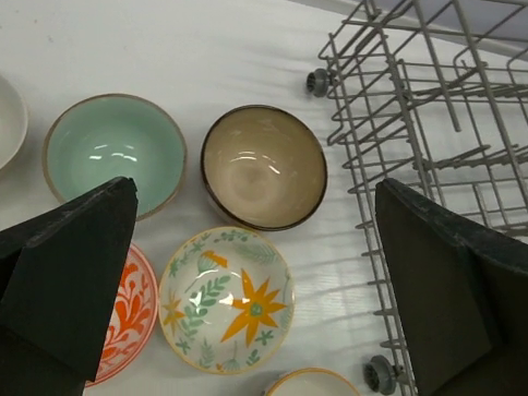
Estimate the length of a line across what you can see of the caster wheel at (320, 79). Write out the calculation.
Real span ≈ 3.3 cm
Opposite edges: (320, 69), (320, 96)
Span in pixels = 96 − 69 = 27 px
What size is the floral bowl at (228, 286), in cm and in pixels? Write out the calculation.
Real span ≈ 11.9 cm
Opposite edges: (226, 227), (226, 373)
Span in pixels = 373 − 227 = 146 px
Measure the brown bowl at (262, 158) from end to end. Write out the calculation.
Real span ≈ 12.8 cm
Opposite edges: (201, 167), (326, 167)
Span in pixels = 326 − 201 = 125 px
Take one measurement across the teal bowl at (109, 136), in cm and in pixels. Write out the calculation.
Real span ≈ 11.9 cm
Opposite edges: (47, 136), (185, 169)
Span in pixels = √((185 − 47)² + (169 − 136)²) = 142 px
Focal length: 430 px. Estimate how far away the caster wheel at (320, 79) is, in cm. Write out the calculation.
Depth = focal length × real span ÷ span in pixels = 430 × 3.3 ÷ 27 = 52.6 cm
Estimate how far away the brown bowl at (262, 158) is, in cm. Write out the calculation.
Depth = focal length × real span ÷ span in pixels = 430 × 12.8 ÷ 125 = 44.0 cm
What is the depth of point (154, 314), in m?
0.339
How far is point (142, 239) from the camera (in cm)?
40.8
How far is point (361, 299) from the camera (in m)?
0.461
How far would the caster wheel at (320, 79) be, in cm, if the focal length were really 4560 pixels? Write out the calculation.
Depth = focal length × real span ÷ span in pixels = 4560 × 3.3 ÷ 27 = 557.3 cm
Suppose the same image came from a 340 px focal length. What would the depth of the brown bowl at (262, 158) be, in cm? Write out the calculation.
Depth = focal length × real span ÷ span in pixels = 340 × 12.8 ÷ 125 = 34.8 cm
